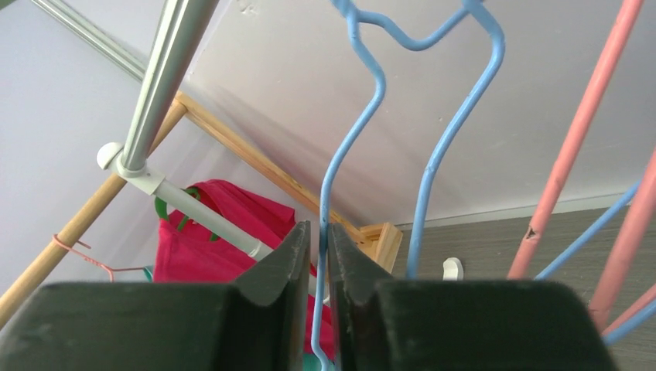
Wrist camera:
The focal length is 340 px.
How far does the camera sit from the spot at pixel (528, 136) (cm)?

49 cm.

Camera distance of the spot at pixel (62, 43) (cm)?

69 cm.

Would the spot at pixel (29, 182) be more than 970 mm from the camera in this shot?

No.

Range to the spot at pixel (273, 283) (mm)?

79 mm.

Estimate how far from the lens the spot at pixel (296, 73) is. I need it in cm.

58 cm.

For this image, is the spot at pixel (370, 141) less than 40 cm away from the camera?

No.

